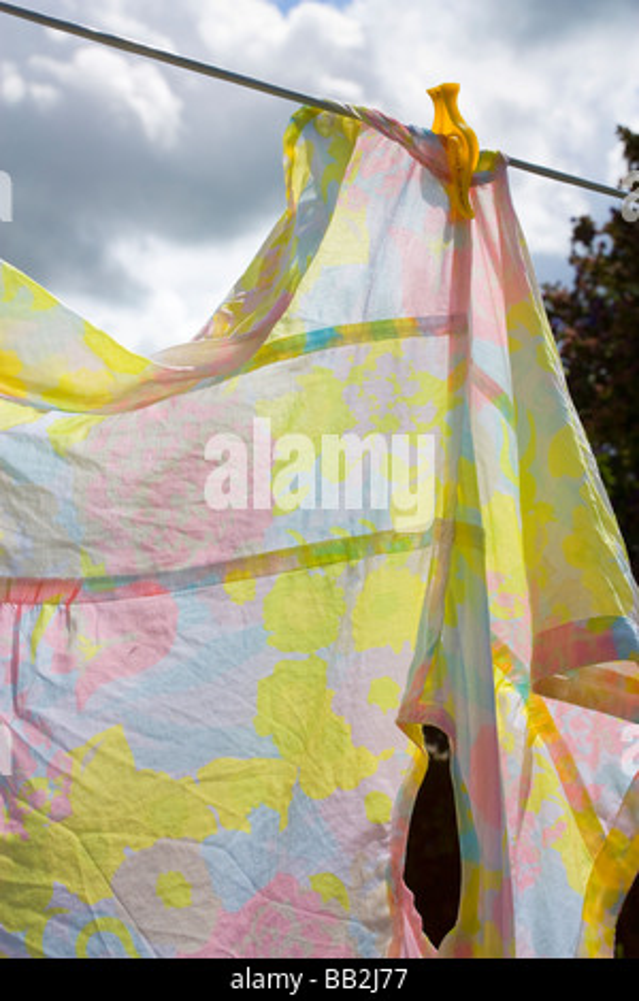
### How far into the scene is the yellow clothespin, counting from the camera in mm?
895 millimetres.

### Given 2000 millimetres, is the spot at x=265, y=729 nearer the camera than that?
Yes.

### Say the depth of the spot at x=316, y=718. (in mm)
823 millimetres.

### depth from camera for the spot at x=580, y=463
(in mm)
847 millimetres.

